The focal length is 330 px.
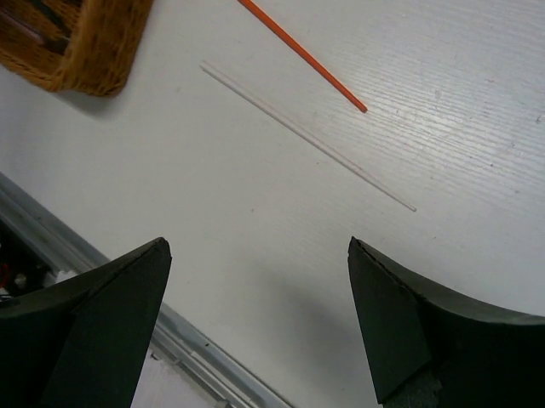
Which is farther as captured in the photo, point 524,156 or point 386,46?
point 386,46

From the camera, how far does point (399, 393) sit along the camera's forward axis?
0.090 meters

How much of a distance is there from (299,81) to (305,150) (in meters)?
0.058

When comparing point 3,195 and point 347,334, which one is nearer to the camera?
point 347,334

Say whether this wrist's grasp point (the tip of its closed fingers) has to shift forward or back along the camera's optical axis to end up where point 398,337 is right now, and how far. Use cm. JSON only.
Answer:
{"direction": "back", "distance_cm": 5.8}

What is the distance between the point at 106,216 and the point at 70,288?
32.1cm

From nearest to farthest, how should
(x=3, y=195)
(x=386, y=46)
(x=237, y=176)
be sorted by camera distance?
1. (x=386, y=46)
2. (x=237, y=176)
3. (x=3, y=195)

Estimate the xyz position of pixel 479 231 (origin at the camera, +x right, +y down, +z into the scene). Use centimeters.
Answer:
(14.4, 1.6, 23.0)

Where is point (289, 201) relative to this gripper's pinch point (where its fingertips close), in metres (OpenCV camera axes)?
(0.021, -0.023, 0.136)

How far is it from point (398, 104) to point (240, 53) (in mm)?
148

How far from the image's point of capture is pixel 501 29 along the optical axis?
22.1 centimetres

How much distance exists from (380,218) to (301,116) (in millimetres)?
106

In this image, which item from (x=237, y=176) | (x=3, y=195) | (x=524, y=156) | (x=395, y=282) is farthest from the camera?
(x=3, y=195)

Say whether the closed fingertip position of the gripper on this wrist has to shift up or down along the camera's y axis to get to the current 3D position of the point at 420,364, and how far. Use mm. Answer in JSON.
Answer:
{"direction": "down", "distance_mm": 20}

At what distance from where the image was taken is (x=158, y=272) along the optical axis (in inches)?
5.24

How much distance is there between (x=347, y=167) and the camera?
0.264 meters

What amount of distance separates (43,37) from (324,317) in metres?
0.429

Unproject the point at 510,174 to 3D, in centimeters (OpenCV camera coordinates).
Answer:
(16.0, -2.3, 22.1)

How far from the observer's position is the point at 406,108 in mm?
246

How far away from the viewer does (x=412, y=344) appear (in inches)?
3.23

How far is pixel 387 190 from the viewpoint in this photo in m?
0.252

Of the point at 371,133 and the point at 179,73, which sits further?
the point at 179,73

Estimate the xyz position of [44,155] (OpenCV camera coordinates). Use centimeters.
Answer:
(-28.9, -6.8, 41.9)

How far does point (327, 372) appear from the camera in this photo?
277 mm

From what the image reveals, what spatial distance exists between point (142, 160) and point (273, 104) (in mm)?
157

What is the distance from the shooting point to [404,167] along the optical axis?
0.248m

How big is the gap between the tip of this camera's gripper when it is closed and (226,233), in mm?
167
